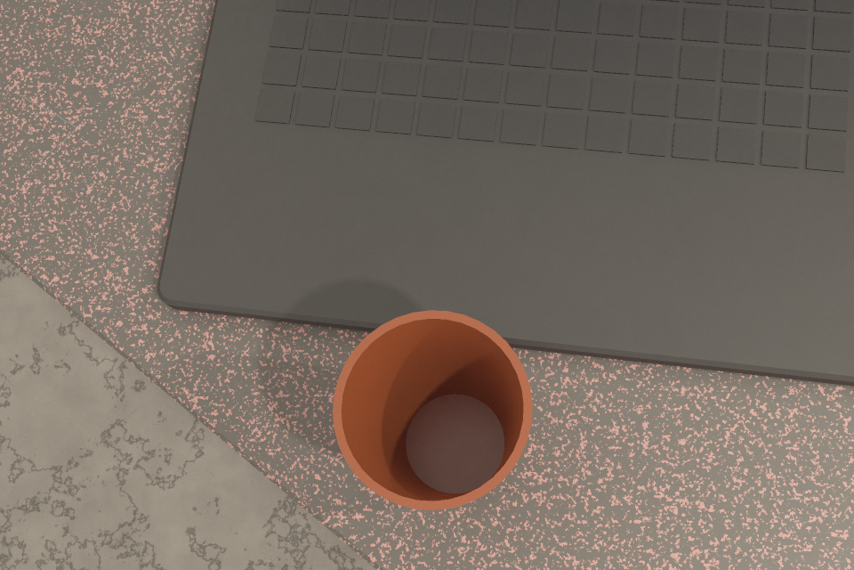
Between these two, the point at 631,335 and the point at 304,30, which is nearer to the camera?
the point at 631,335

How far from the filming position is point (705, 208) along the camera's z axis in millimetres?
478

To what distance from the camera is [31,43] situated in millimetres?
550

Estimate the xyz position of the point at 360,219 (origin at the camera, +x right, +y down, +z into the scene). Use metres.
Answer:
(-0.030, -0.029, 0.494)

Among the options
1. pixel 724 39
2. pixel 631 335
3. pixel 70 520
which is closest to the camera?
pixel 631 335

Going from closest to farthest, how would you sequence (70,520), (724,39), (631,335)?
1. (631,335)
2. (724,39)
3. (70,520)

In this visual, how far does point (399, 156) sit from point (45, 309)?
0.90 m

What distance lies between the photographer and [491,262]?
0.48 meters

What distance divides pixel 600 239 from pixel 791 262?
8.0 centimetres

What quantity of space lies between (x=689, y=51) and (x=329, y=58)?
165 mm

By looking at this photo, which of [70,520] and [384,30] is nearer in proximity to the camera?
[384,30]

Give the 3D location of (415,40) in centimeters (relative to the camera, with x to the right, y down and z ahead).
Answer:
(-0.5, -11.3, 51.3)

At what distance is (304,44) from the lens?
520mm

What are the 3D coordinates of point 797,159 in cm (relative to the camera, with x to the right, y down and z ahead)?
(16.0, -5.4, 47.8)

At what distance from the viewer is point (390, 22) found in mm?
518

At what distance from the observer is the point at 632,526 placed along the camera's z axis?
45.8 cm

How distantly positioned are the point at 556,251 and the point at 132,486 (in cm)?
86.1

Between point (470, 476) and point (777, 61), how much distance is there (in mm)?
228

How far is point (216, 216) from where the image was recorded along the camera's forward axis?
0.50m

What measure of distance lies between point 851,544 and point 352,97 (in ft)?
0.94

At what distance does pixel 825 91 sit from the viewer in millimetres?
486

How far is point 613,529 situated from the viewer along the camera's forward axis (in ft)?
1.50
